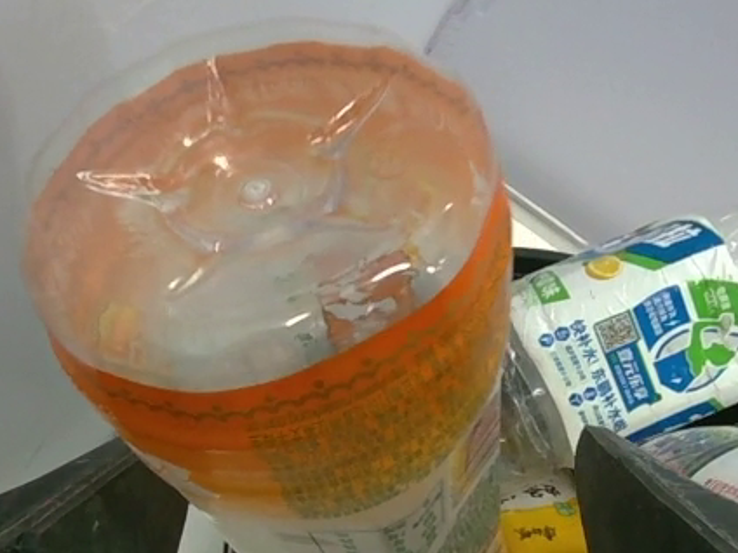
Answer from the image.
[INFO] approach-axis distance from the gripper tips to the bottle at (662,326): 0.06m
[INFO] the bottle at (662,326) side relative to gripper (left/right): right
